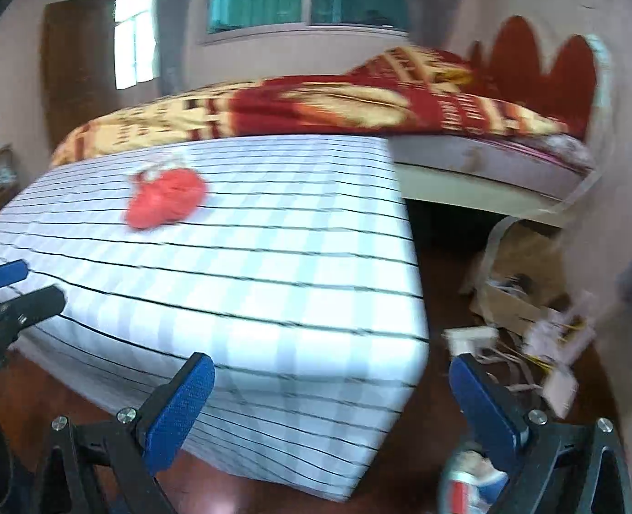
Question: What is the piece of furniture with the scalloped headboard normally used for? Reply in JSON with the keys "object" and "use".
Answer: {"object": "bed", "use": "sleeping or resting"}

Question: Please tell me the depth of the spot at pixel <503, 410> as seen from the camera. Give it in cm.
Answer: Approx. 6.0 centimetres.

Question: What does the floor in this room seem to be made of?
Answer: The floor looks like it is made of dark, reddish-brown wood.

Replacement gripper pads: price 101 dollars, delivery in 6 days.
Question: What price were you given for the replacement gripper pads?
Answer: 101 dollars

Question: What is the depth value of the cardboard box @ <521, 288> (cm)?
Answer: Approx. 73.7 centimetres.

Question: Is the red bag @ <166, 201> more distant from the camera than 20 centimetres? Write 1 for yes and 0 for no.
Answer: 1

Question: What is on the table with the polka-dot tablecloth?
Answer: The tablecloth is checked and striped, not polka-dotted.

